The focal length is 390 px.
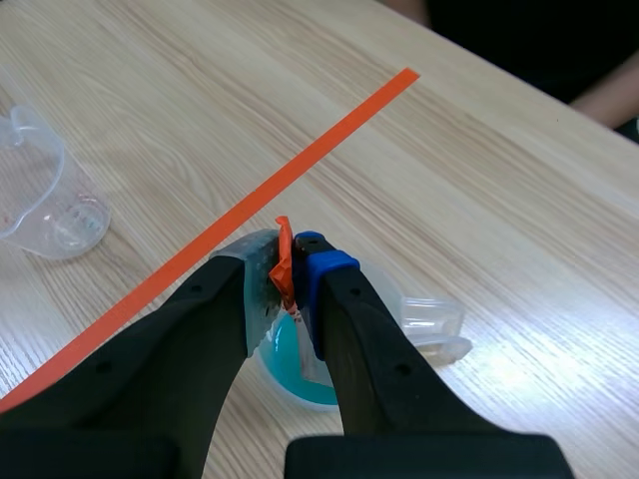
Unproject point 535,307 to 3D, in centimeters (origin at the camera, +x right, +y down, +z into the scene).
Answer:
(16.9, 5.7, 31.2)

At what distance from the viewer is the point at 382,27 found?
45.8 centimetres

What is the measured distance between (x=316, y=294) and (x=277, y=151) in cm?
31.2

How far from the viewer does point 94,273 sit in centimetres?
35.0

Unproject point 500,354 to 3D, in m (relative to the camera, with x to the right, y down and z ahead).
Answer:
(0.135, 0.091, 0.299)

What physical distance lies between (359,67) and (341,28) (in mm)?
69

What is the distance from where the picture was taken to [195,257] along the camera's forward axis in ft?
1.148

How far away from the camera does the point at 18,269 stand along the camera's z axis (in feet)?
1.169

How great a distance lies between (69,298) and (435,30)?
0.577m

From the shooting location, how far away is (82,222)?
12.84 inches

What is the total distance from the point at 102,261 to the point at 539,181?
0.409 metres

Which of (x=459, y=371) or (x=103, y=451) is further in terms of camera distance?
(x=459, y=371)

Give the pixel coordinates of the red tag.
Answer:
(284, 264)

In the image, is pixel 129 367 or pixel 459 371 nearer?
pixel 129 367

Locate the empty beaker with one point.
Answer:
(46, 195)

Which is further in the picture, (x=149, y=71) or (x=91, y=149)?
(x=149, y=71)

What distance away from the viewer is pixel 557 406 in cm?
28.2

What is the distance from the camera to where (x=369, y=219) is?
355mm

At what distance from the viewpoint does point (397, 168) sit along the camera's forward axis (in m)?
0.375
